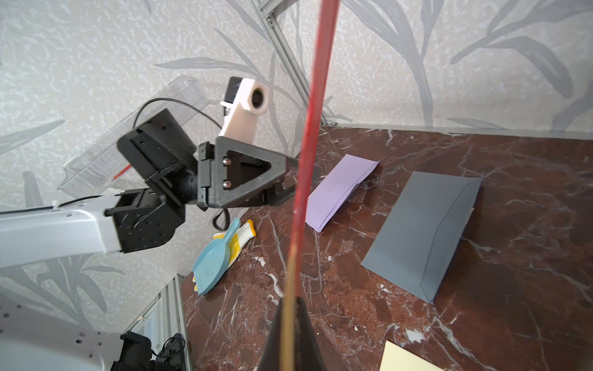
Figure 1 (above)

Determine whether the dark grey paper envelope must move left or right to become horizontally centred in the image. left
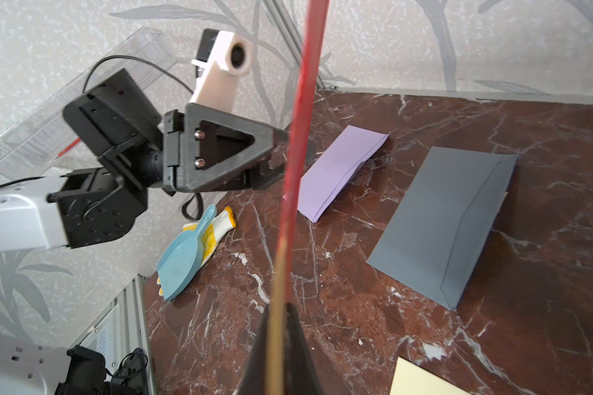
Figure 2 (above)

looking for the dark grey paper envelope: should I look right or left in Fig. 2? right
